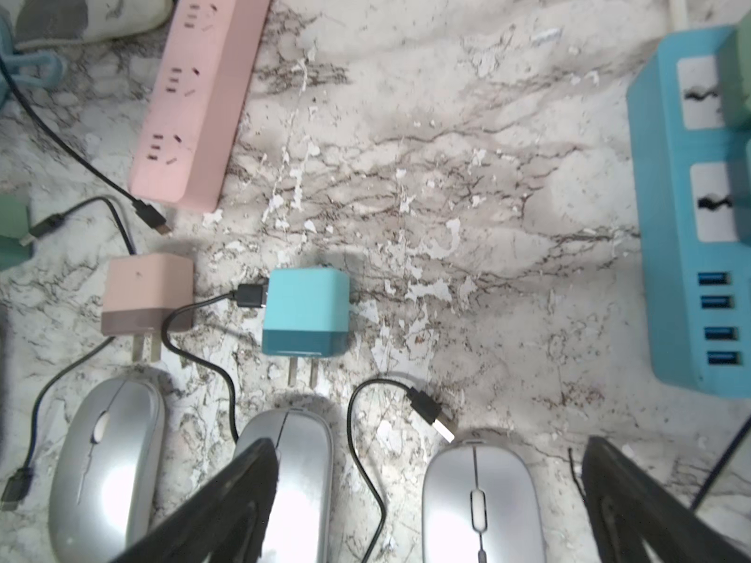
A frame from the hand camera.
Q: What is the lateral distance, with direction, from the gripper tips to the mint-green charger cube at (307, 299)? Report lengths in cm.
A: left by 6.1
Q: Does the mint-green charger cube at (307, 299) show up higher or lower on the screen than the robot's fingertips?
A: Higher
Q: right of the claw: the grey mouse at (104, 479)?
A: Nope
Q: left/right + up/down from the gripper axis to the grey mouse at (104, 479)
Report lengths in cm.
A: left by 17.7; down by 8.3
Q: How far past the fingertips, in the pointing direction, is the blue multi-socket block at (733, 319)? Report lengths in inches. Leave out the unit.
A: 2.1
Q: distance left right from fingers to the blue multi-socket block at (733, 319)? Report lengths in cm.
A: right by 13.4
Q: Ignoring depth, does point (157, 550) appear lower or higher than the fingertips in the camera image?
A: Lower
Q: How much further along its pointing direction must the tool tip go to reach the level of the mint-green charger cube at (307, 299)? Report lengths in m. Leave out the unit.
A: 0.082
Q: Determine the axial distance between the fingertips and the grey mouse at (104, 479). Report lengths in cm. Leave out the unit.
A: 4.6
